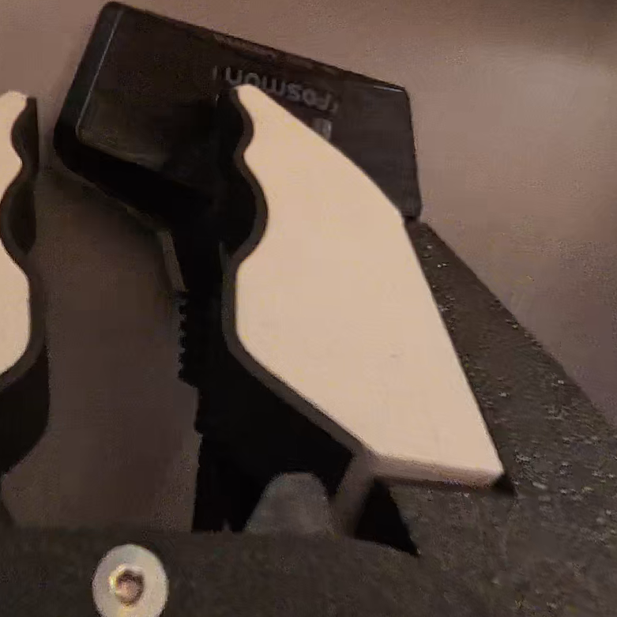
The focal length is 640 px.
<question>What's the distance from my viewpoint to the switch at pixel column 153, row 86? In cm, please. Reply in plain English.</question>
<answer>The camera is 12.9 centimeters from the switch at pixel column 153, row 86.</answer>
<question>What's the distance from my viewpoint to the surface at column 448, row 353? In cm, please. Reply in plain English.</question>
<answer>The camera is 8.4 centimeters from the surface at column 448, row 353.</answer>
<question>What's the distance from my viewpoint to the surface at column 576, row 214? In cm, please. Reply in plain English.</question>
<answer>The camera is 24.6 centimeters from the surface at column 576, row 214.</answer>
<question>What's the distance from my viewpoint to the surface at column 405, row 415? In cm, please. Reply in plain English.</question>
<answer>The camera is 7.7 centimeters from the surface at column 405, row 415.</answer>
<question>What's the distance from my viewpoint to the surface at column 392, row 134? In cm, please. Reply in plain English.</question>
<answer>The camera is 16.0 centimeters from the surface at column 392, row 134.</answer>
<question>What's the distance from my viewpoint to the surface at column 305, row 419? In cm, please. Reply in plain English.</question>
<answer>The camera is 7.3 centimeters from the surface at column 305, row 419.</answer>
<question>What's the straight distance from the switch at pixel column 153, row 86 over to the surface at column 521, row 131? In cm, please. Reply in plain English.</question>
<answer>Around 13.8 centimeters, point to point.</answer>
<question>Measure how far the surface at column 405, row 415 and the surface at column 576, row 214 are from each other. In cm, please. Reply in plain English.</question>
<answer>They're about 19.1 centimeters apart.</answer>
